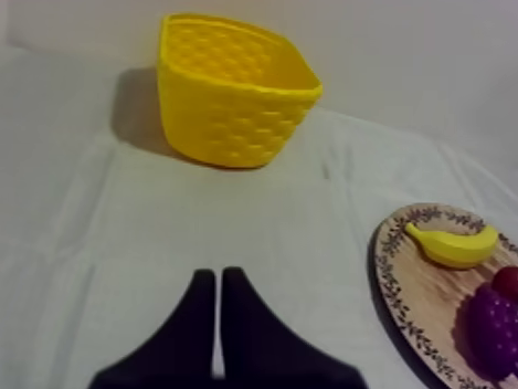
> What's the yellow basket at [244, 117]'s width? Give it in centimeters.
My estimate is 17.0 cm.
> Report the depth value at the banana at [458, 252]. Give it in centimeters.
Somewhere near 42.7 cm.
